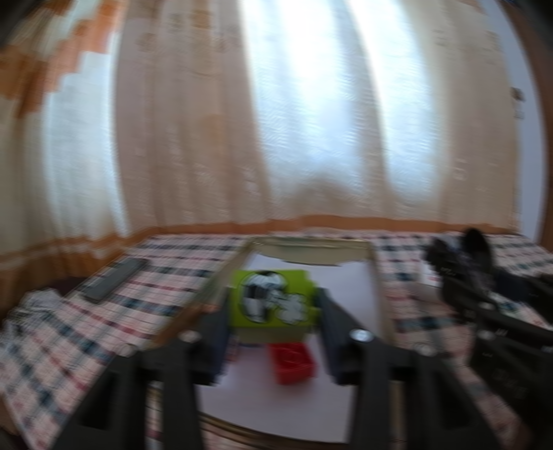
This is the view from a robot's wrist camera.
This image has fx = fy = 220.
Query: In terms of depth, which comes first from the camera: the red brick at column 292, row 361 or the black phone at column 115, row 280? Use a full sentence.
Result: Between the red brick at column 292, row 361 and the black phone at column 115, row 280, the one that comes first in depth is the red brick.
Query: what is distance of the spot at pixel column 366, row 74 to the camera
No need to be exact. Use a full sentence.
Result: The distance between the lens and the spot at pixel column 366, row 74 is 35 cm.
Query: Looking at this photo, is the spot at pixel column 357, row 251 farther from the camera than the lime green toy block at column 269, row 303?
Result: Yes
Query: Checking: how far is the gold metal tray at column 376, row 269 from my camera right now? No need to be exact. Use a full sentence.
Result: Looking through the camera, the gold metal tray at column 376, row 269 is about 28 cm away.
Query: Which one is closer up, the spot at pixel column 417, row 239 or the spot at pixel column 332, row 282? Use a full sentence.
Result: In the comparison between the spot at pixel column 417, row 239 and the spot at pixel column 332, row 282, the closer to the camera is the spot at pixel column 332, row 282.
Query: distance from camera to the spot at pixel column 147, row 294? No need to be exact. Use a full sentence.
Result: The spot at pixel column 147, row 294 has a depth from the camera of 30 cm.
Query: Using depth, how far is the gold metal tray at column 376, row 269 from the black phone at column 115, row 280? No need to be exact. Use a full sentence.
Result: The gold metal tray at column 376, row 269 and the black phone at column 115, row 280 are 45 cm apart.
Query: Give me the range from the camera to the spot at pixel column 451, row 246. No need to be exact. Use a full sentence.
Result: Seen from the camera, the spot at pixel column 451, row 246 lies at a depth of 12 cm.
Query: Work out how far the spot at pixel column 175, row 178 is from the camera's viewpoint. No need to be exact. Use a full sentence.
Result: The image puts the spot at pixel column 175, row 178 at a depth of 51 cm.
